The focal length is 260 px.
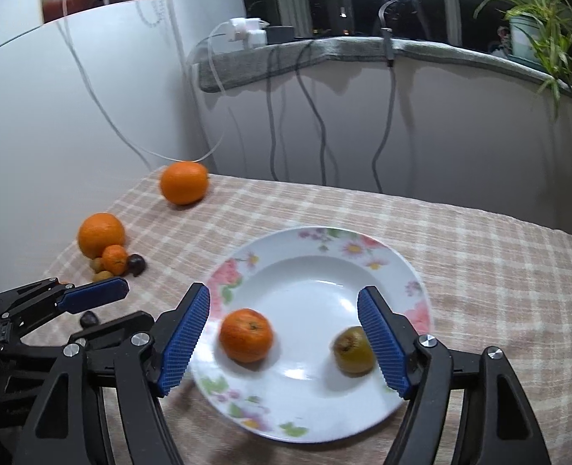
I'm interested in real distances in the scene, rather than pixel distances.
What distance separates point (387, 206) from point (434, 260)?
95 mm

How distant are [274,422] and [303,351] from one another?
0.214ft

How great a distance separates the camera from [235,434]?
5.26 inches

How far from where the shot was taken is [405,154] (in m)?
0.428

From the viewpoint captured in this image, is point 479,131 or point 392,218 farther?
point 479,131

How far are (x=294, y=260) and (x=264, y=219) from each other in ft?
0.315

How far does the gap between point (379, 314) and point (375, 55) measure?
41.0 centimetres

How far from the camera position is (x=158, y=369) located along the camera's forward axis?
0.063 metres

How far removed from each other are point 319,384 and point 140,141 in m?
0.528

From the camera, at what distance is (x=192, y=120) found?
22.08 inches

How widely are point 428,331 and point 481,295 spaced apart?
94 mm

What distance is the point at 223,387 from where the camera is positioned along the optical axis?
14.1 cm

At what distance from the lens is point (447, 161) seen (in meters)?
0.393

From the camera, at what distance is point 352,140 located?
460 mm

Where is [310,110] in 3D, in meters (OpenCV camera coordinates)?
(0.048, -0.234, 0.453)

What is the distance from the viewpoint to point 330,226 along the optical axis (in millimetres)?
284

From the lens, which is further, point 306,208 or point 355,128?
point 355,128

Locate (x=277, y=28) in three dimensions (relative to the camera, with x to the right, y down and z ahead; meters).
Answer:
(-0.016, -0.407, 0.391)

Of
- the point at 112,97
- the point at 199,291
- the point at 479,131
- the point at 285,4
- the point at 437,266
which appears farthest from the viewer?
the point at 285,4

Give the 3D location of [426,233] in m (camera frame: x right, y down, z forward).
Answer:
(0.154, 0.002, 0.250)

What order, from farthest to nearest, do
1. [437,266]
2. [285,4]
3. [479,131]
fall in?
[285,4] > [479,131] > [437,266]

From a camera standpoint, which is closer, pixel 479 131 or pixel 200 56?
pixel 479 131

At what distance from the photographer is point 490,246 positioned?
217mm
